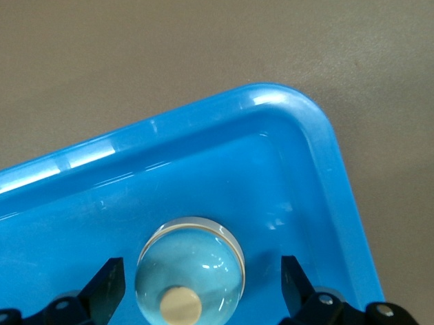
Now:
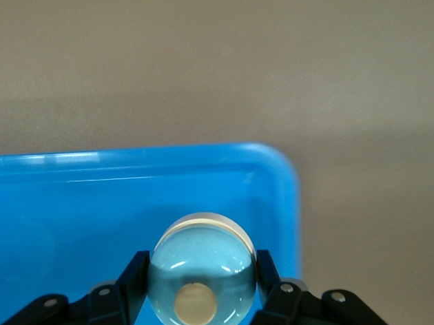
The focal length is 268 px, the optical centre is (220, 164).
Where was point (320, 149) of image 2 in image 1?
[347, 80]
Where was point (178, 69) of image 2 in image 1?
[133, 32]
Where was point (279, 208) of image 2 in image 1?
[311, 169]
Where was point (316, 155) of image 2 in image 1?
[343, 89]
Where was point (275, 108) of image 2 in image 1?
[271, 43]
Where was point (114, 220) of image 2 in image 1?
[106, 242]
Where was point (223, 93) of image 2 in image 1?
[198, 44]
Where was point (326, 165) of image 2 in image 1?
[362, 99]
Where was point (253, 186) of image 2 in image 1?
[270, 153]
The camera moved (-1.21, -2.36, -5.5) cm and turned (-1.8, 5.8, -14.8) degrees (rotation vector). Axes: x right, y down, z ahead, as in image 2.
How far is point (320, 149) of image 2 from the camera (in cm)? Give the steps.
Match in image 1: (347, 80)
Lens distortion: small
Without the rotation = (347, 80) rotated by (1.8, -5.8, 14.8) degrees = (334, 105)
Parallax in y = 105 - 149 = -44 px
Pixels from centre = 105 - 164 = -59 px
Depth = (focal length × move down - pixels from centre × move ahead) / parallax = (268 × (-2.36) - (-59) × (-5.5)) / (-44) = (-632.48 - 324.5) / (-44) = -956.98 / (-44) = 21.7 cm
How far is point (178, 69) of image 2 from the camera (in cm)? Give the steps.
Match in image 1: (133, 32)
Lens distortion: small
Without the rotation = (133, 32) rotated by (1.8, -5.8, 14.8) degrees = (141, -6)
Parallax in y = -6 - 69 = -75 px
Pixels from centre = -6 - 164 = -170 px
Depth = (focal length × move down - pixels from centre × move ahead) / parallax = (268 × (-2.36) - (-170) × (-5.5)) / (-75) = (-632.48 - 935) / (-75) = -1567.48 / (-75) = 20.9 cm
